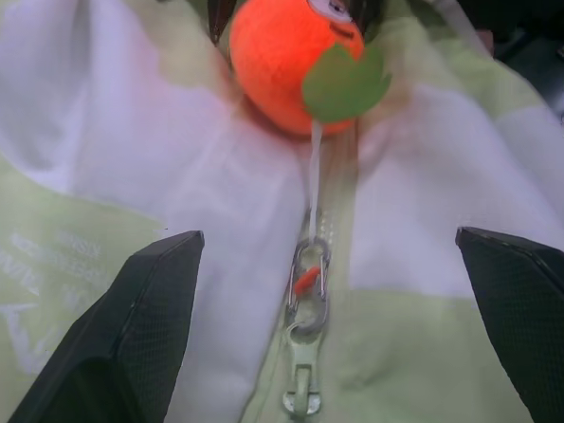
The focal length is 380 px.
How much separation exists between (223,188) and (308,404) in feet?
0.26

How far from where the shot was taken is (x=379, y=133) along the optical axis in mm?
172

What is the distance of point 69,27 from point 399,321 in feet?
0.65

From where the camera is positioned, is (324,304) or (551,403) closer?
(551,403)

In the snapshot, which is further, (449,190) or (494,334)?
(449,190)

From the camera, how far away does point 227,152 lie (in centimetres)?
15.4

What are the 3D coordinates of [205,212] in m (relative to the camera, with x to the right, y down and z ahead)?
(-0.027, 0.000, 0.134)

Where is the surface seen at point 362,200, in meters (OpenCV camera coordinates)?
(0.033, -0.004, 0.151)

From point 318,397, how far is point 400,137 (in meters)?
0.12

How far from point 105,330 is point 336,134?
135 mm

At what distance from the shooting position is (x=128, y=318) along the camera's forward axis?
0.06 metres

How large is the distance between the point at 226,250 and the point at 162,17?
0.486ft

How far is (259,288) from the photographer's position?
124 mm

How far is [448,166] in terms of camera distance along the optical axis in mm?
153

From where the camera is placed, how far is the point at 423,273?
0.13 m

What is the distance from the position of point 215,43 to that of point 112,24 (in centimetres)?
5.1

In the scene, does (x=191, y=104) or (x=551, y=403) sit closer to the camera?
(x=551, y=403)

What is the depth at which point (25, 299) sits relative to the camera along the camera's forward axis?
10.9cm

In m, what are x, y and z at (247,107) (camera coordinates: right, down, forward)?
(-0.016, -0.048, 0.174)

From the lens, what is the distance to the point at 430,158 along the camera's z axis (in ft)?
0.52

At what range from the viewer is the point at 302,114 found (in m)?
0.16
